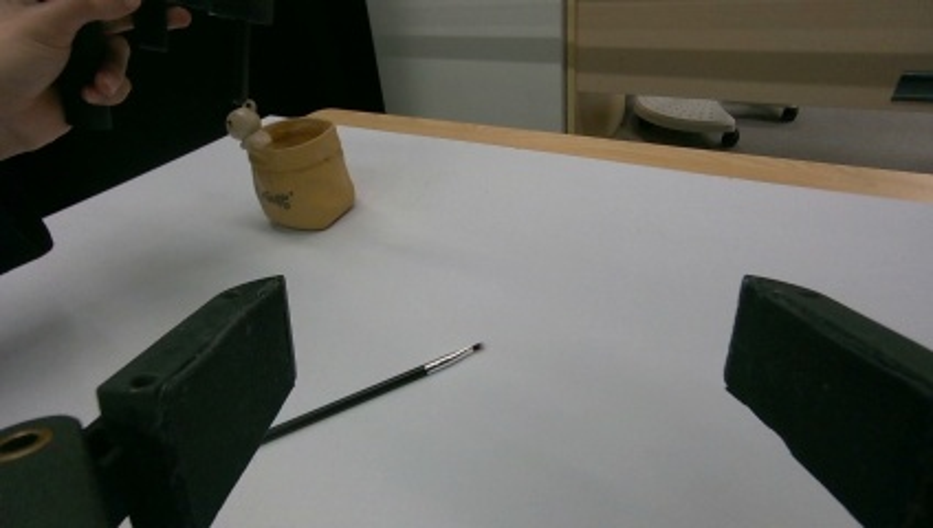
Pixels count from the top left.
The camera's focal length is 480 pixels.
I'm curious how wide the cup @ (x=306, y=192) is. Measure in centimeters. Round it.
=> approximately 8 cm
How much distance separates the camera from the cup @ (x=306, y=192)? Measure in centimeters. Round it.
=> approximately 39 cm
